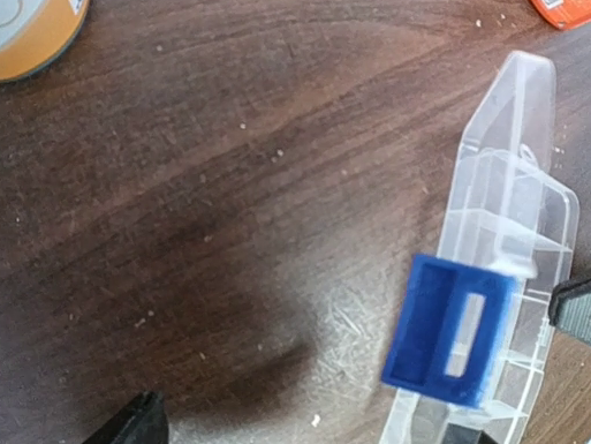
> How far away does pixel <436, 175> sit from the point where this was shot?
14.1 centimeters
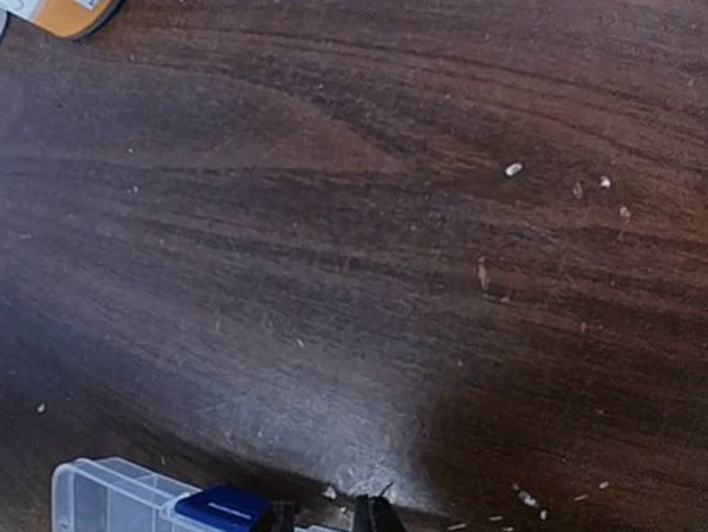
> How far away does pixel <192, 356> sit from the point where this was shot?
14.9 centimeters
